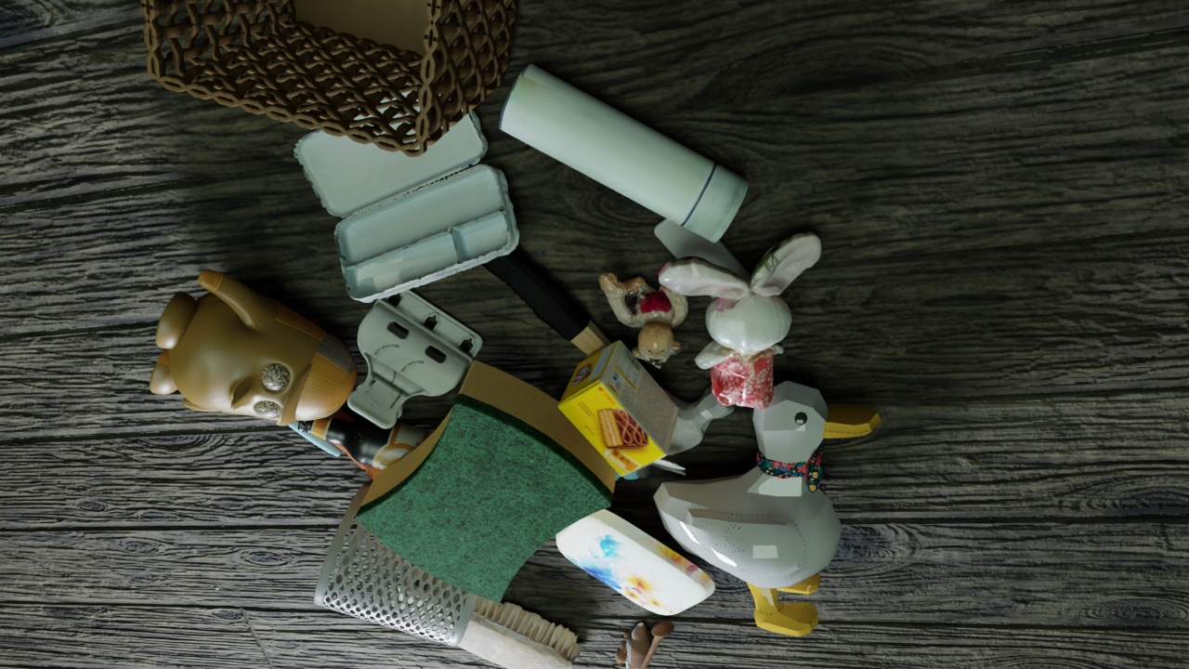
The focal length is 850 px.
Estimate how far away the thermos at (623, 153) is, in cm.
77.8
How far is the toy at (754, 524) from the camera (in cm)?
91.2
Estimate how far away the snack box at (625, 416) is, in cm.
87.0
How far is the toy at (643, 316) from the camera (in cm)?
85.2
